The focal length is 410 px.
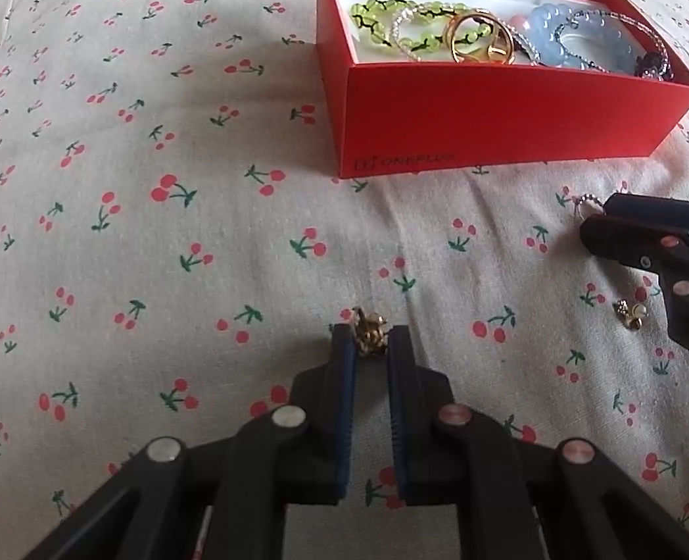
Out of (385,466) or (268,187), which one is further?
(268,187)

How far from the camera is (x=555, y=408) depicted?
0.121 meters

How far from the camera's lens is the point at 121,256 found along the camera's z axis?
5.22 inches

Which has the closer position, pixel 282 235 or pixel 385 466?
pixel 385 466

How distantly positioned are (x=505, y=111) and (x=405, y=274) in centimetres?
7.0

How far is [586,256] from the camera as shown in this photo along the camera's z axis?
5.74 inches

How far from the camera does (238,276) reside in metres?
0.132

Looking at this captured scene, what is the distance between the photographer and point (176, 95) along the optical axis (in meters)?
0.163

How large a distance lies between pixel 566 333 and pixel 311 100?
0.475 ft

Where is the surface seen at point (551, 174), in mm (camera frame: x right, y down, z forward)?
(93, -46, 161)

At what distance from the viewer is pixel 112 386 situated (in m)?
0.117

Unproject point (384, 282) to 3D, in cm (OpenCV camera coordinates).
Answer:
(1.3, 0.1, 13.6)

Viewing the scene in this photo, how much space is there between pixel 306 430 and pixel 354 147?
0.100m

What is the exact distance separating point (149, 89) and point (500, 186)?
17.0cm

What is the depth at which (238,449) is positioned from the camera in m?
0.068

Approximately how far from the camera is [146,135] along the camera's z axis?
152 mm

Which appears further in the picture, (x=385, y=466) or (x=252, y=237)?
(x=252, y=237)

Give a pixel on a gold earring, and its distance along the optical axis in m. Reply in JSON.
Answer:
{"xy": [369, 330], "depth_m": 0.128}
